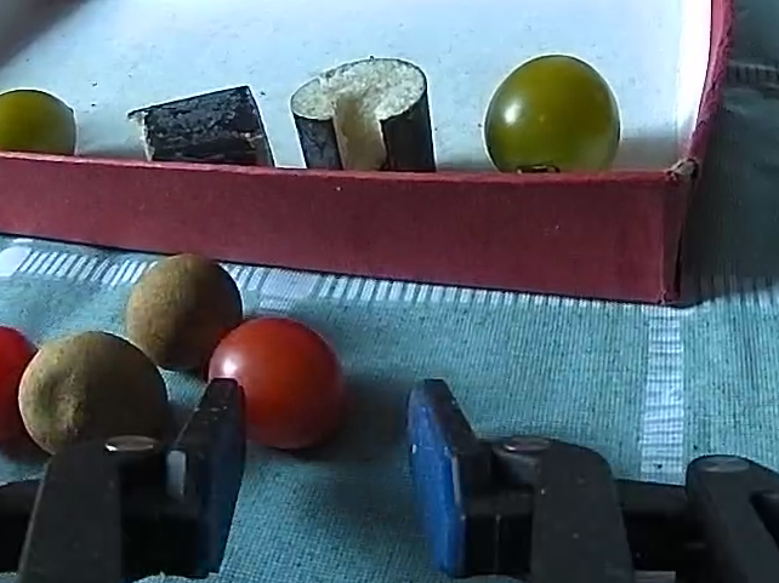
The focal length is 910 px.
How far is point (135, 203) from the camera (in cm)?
22.7
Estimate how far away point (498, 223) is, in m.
0.190
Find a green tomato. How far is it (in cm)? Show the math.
Location: (555, 118)
Edges: (487, 113), (618, 113)
Size in the image = 618 - 487 = 131 px
Real size: about 3.3 cm
Depth = focal length * real size / size in the image = 910 * 3.3 / 131 = 22.9 cm
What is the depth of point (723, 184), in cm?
22.2
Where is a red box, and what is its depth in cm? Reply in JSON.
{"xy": [117, 19], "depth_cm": 39.5}
